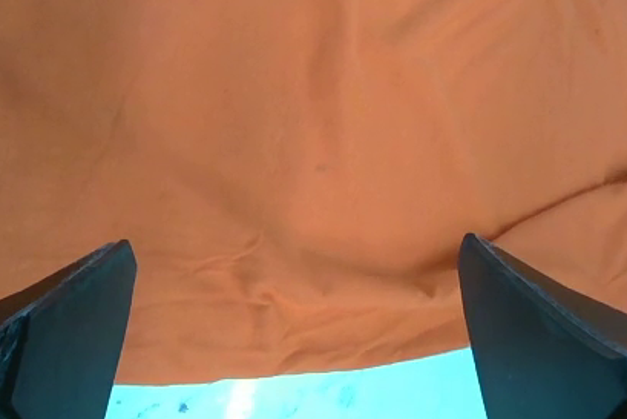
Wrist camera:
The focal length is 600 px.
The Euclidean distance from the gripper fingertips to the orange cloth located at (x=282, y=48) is 14cm.
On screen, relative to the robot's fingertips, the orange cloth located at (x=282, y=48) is higher.
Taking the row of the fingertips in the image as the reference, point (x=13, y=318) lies below it.
